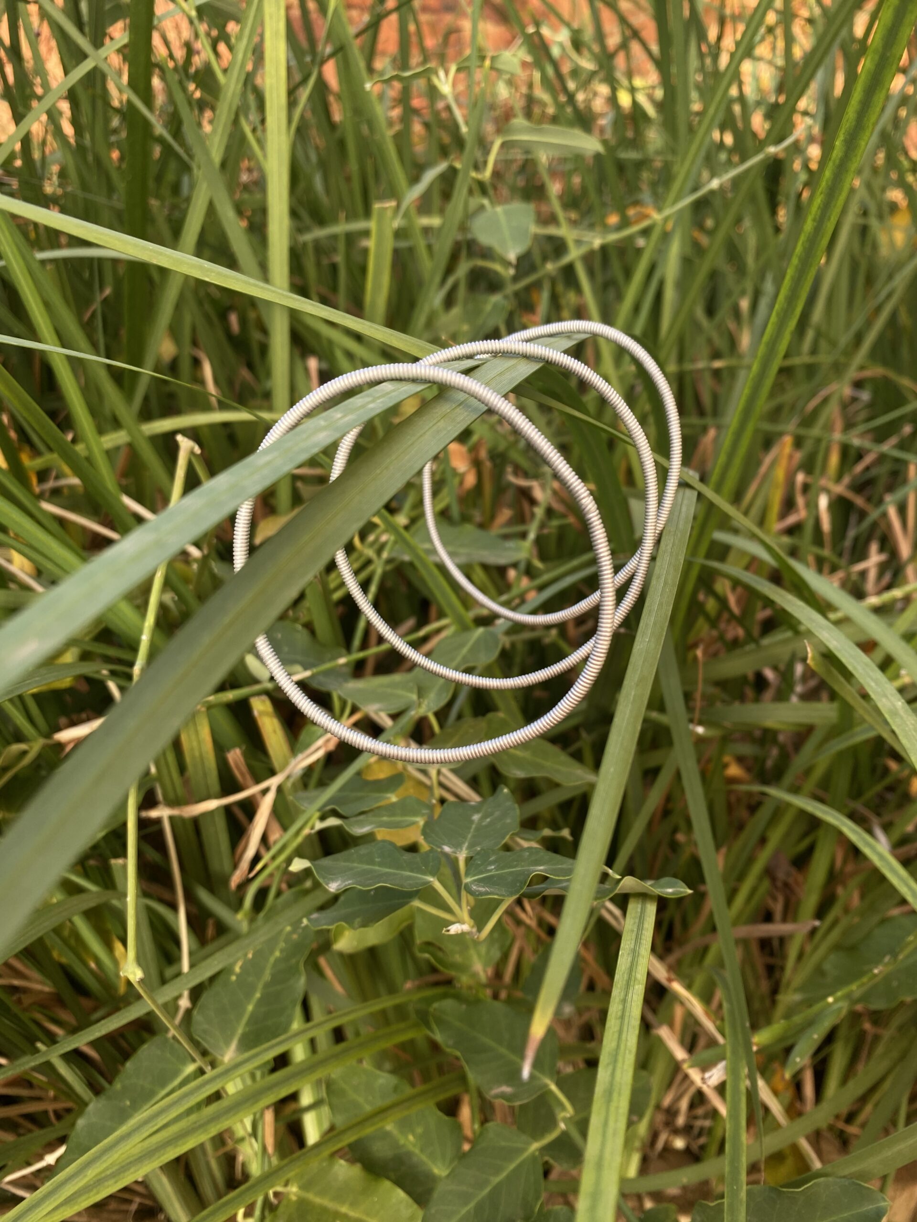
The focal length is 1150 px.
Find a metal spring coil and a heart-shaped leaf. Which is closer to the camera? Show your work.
Metal spring coil: at (566, 479), depth ≈ 33.0 cm
Heart-shaped leaf: at (516, 755), depth ≈ 40.8 cm
Comparison: 33.0 < 40.8
Closer: metal spring coil
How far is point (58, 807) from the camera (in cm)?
21.8
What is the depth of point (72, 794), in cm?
21.9
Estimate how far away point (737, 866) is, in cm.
48.2
